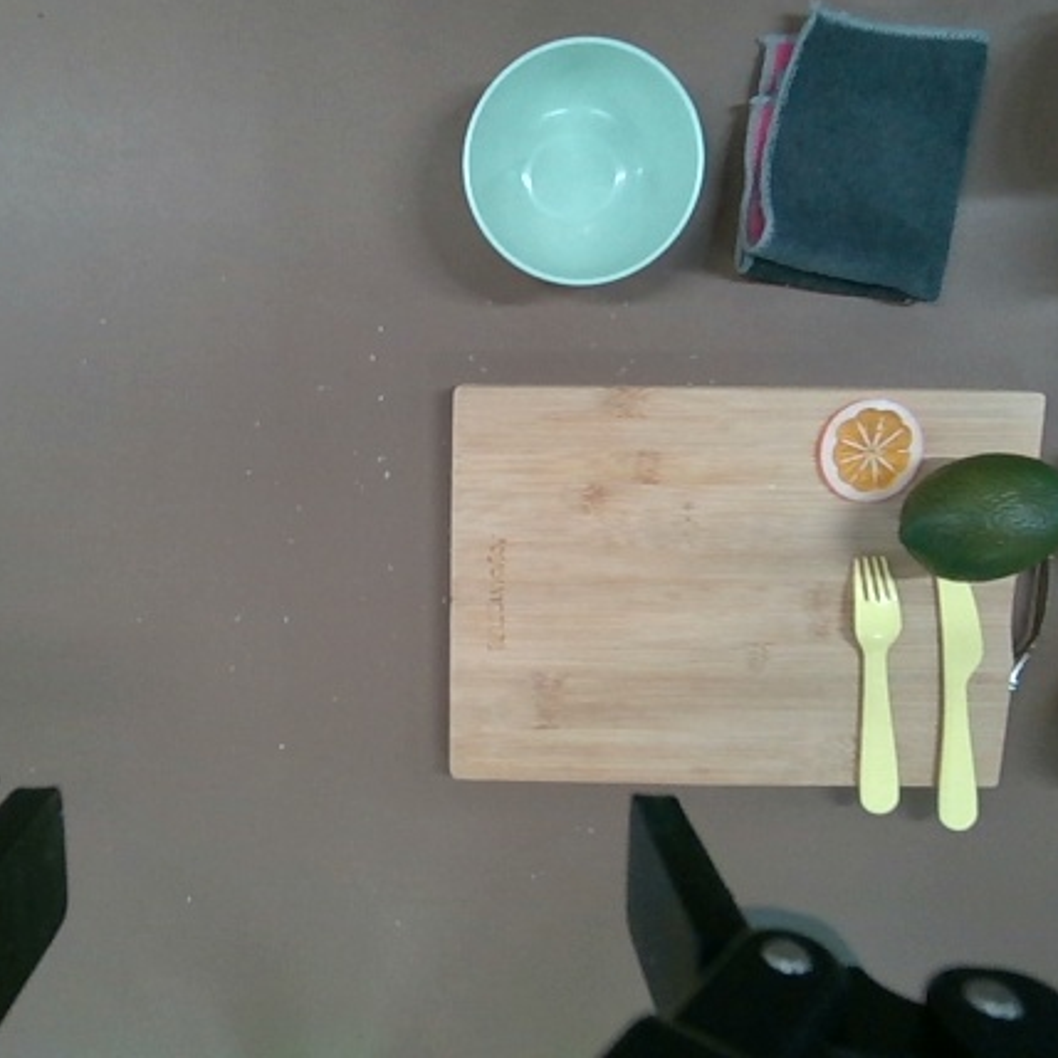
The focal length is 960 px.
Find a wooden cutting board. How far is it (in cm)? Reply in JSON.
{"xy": [661, 589], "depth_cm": 55.2}
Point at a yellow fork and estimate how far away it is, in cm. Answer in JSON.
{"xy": [878, 685], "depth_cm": 55.3}
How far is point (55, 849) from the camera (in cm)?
14.7
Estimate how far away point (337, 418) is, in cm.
55.7
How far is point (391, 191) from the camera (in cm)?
53.4
